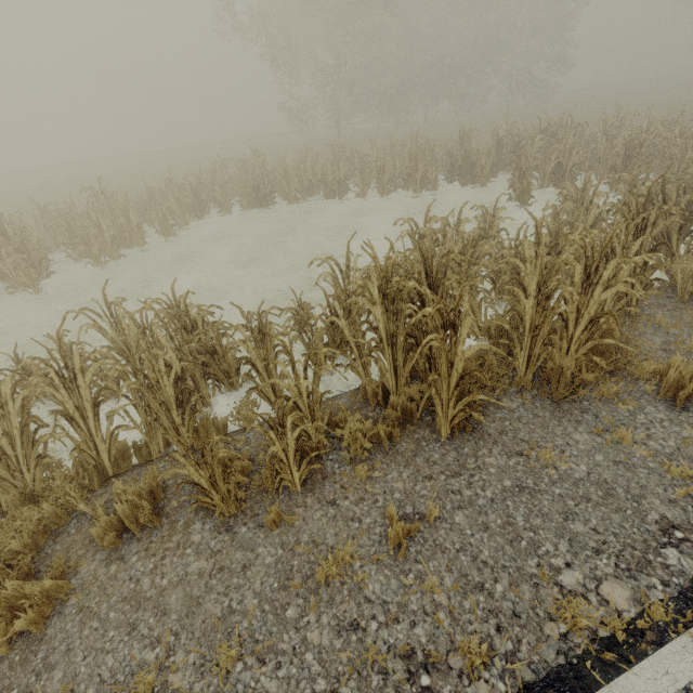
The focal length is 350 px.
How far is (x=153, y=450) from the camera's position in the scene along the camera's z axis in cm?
437

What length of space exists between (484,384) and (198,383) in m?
3.93

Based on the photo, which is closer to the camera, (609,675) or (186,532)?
(609,675)

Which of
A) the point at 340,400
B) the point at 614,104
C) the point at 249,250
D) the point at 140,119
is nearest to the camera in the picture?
the point at 340,400

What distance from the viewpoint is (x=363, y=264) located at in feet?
33.3

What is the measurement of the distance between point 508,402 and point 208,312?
171 inches

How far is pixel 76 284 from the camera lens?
1095 centimetres

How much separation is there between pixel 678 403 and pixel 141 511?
557 cm

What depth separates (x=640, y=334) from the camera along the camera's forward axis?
195 inches

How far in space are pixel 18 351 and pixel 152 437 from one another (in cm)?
641

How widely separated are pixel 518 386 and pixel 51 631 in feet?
16.8

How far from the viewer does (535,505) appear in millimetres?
3166

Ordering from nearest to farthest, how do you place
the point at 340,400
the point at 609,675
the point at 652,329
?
the point at 609,675
the point at 340,400
the point at 652,329

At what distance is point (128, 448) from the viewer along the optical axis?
4250 millimetres

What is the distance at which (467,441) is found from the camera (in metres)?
3.81

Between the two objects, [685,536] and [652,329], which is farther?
[652,329]

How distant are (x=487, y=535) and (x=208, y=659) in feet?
7.78

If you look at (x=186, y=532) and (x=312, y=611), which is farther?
(x=186, y=532)

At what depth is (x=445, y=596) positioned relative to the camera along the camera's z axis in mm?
2680

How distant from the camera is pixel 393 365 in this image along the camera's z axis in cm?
422
